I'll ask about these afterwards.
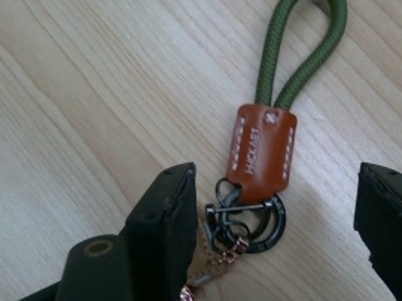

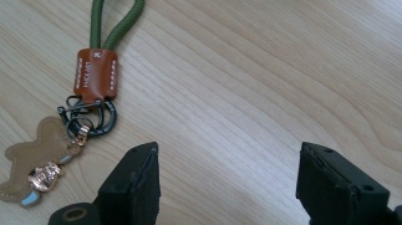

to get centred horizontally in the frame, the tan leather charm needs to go right.
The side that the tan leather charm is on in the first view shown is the right.
